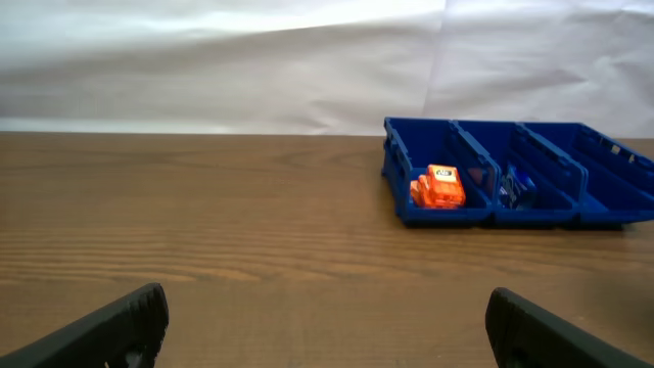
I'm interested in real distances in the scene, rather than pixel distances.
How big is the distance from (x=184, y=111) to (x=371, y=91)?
0.334 metres

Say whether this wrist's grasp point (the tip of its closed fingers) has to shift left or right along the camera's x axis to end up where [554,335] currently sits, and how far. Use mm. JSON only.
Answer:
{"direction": "right", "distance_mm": 48}

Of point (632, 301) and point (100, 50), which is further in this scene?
point (100, 50)

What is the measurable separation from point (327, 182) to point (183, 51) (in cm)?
32.3

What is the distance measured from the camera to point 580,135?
0.473 metres

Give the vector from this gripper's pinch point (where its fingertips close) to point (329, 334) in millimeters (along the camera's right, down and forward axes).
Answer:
(8, 89, 178)

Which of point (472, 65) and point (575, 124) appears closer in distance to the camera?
point (575, 124)

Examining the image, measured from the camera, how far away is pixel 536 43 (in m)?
0.542

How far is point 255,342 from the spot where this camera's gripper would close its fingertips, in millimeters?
200

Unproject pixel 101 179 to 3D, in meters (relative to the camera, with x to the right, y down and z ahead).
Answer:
(-0.312, -0.008, 0.470)

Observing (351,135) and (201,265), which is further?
(351,135)

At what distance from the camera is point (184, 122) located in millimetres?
601

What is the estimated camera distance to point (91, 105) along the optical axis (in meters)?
0.587

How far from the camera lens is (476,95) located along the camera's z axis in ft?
1.918

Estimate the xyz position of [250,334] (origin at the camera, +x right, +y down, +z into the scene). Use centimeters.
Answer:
(-5.7, 12.4, 27.2)

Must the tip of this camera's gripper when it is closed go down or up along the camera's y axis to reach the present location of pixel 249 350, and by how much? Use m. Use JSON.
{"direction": "down", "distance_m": 0.095}

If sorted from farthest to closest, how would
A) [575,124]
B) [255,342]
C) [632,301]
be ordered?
[575,124] > [632,301] > [255,342]

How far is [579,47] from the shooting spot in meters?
0.548

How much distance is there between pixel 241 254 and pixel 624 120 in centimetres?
74.3

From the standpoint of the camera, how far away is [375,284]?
1.052 feet

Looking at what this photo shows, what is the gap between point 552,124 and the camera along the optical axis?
48.6 cm

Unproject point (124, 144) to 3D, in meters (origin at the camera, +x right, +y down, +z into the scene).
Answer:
(-0.337, -0.069, 0.567)

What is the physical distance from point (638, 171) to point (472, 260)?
0.787 ft

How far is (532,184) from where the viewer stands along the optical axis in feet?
1.370

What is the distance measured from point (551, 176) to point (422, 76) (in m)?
0.259

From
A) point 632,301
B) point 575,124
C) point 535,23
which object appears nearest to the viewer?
point 632,301

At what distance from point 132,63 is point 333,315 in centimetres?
52.4
